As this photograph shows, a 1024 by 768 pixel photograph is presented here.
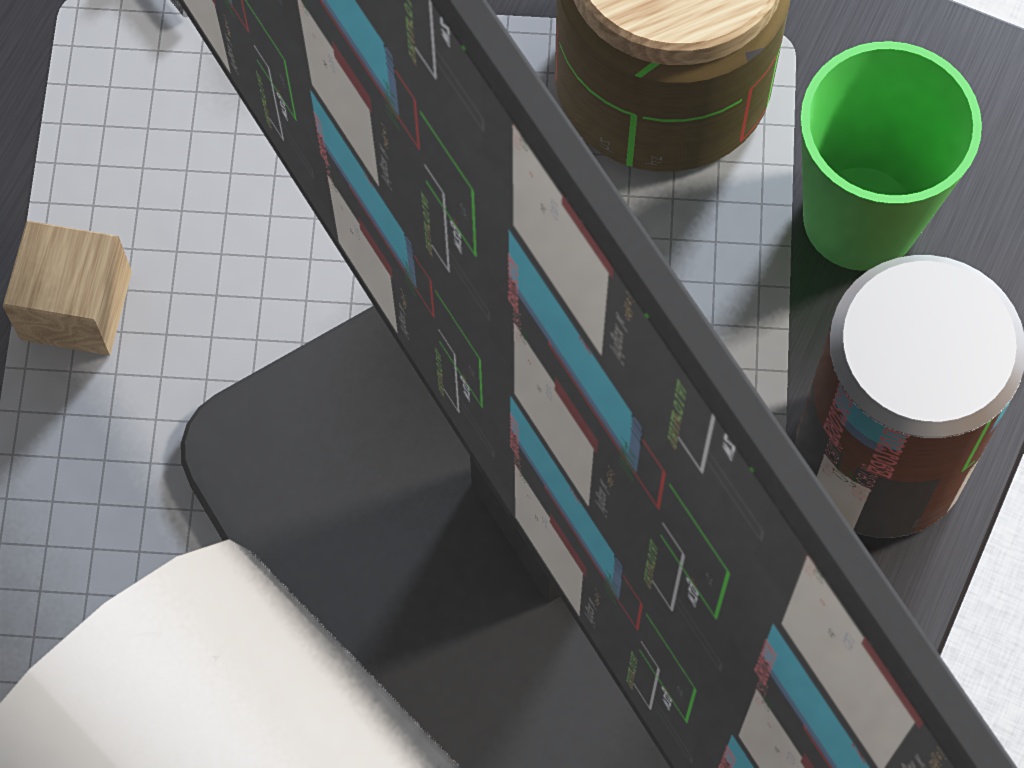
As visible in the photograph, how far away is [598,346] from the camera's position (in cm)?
57.3

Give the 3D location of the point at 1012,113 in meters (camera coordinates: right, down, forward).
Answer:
(0.202, -0.109, 0.984)

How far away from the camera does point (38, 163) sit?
0.977 meters

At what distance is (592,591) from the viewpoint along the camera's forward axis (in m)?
0.748

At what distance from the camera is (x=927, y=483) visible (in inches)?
33.79

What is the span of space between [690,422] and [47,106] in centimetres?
52.2

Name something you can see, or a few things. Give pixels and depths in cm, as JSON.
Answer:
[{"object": "can", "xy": [909, 391], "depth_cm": 81.2}]

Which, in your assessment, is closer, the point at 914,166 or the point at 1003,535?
the point at 914,166

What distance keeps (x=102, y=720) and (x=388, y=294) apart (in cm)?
29.6

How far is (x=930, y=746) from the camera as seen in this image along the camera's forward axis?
0.493m

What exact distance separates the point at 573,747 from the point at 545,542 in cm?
13.3

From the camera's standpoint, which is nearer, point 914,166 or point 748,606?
point 748,606

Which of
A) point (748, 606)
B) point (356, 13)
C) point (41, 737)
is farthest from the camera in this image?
point (356, 13)

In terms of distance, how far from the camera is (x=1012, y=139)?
3.216 feet

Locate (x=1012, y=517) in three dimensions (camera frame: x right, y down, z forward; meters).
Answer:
(0.355, 0.095, 1.734)

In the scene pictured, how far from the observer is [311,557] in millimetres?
909

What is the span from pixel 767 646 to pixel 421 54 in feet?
0.534

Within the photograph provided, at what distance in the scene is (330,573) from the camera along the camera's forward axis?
2.974 ft
